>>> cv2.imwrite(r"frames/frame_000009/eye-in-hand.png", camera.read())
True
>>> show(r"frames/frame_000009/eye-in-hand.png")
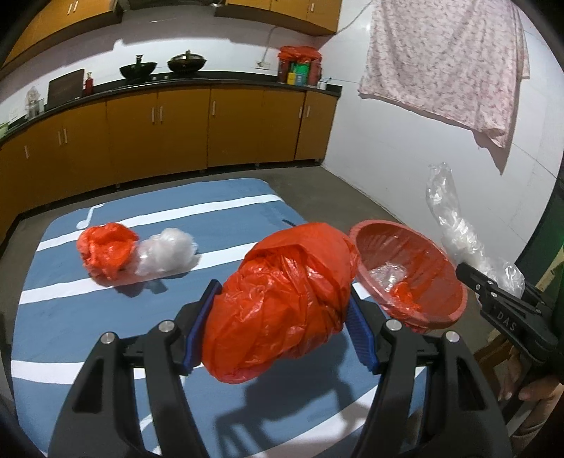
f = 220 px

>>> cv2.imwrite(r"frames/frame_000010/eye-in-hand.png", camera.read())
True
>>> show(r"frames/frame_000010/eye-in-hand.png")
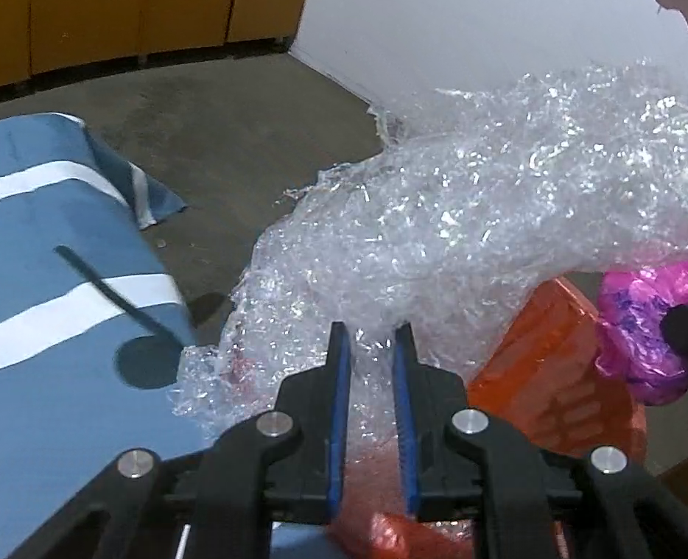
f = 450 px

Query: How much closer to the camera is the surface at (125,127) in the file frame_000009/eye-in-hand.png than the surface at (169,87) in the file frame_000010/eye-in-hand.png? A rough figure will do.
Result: 361mm
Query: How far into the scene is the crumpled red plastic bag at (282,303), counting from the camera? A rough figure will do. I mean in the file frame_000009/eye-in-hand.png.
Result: ~84mm
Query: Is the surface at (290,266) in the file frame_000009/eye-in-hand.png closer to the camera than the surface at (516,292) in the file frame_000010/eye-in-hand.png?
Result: yes
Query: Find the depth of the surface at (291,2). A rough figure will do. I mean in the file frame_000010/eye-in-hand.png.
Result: ~1649mm
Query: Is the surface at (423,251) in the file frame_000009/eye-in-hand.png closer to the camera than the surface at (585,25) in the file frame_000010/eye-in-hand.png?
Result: yes
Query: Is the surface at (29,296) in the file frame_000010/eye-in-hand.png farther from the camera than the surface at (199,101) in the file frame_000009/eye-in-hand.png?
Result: no
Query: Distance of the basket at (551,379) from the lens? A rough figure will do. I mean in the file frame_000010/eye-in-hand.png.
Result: ~348mm
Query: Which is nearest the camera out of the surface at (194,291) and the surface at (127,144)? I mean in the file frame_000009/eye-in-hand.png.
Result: the surface at (194,291)
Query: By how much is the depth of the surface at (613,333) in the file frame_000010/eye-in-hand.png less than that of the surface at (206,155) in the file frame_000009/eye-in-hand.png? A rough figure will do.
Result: 1345mm
